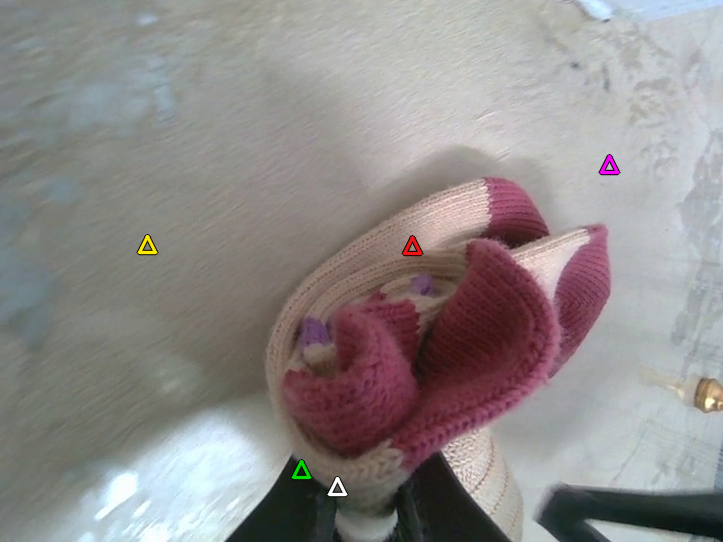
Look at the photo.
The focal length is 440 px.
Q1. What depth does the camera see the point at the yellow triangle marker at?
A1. 8.6cm.

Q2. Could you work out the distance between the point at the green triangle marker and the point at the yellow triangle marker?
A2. 5.2cm.

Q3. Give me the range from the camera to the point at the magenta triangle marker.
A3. 20.0cm.

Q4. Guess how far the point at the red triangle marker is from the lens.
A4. 11.9cm.

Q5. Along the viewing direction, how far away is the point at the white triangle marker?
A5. 6.1cm.

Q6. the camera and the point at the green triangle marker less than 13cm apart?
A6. Yes.

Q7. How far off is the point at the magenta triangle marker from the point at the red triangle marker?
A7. 13.6cm.

